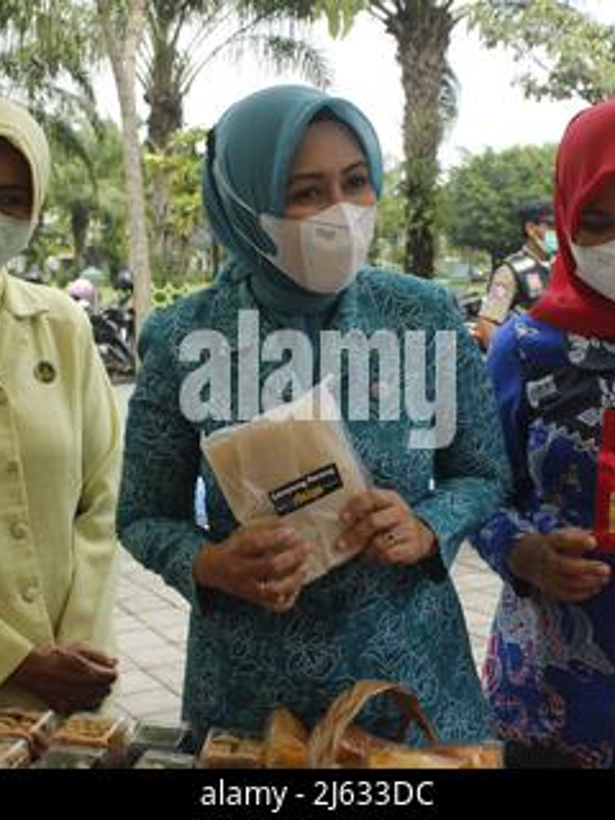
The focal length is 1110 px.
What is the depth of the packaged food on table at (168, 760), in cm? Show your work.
Edge pixels: (137, 758), (195, 760)
Real size ≈ 6.8 cm
Apparent size = √((195 − 137)² + (760 − 758)²) = 58 px
Distance from the camera = focal length × real size ÷ apparent size = 1110 × 6.8 ÷ 58 = 130.1 cm
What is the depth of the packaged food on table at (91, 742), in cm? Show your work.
Edge pixels: (54, 732), (129, 742)
Real size ≈ 9.3 cm
Apparent size = √((129 − 54)² + (742 − 732)²) = 76 px
Distance from the camera = focal length × real size ÷ apparent size = 1110 × 9.3 ÷ 76 = 135.8 cm
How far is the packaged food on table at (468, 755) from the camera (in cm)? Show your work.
Edge pixels: (433, 751), (502, 749)
Real size ≈ 7.9 cm
Apparent size = √((502 − 433)² + (751 − 749)²) = 69 px
Distance from the camera = focal length × real size ÷ apparent size = 1110 × 7.9 ÷ 69 = 127.1 cm
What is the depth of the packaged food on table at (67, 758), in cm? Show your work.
Edge pixels: (36, 761), (102, 760)
Real size ≈ 7.6 cm
Apparent size = √((102 − 36)² + (761 − 760)²) = 66 px
Distance from the camera = focal length × real size ÷ apparent size = 1110 × 7.6 ÷ 66 = 127.8 cm
